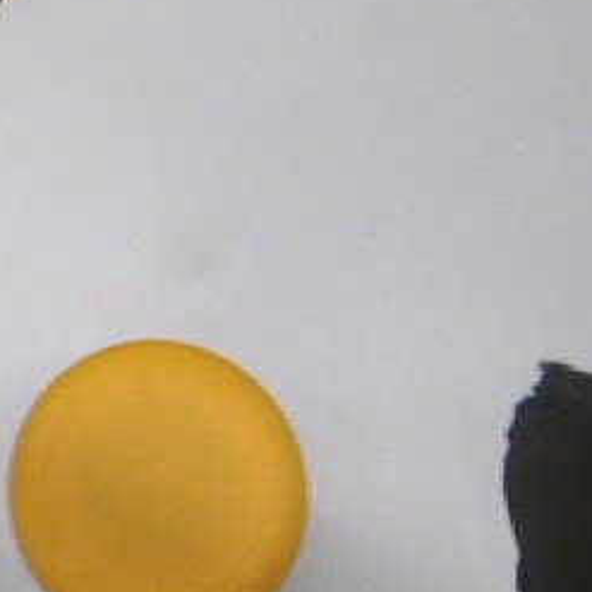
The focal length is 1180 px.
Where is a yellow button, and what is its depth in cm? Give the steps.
Position in the image: (159, 478)
Opposite edges: (13, 494), (305, 494)
Size in pixels = 305 - 13 = 292 px
Physical size ≈ 3.8 cm
Depth = focal length * physical size / size in pixels = 1180 * 3.8 / 292 = 15.4 cm
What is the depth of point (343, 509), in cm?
22.3
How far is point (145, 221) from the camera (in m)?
0.247
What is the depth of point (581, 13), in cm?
27.8
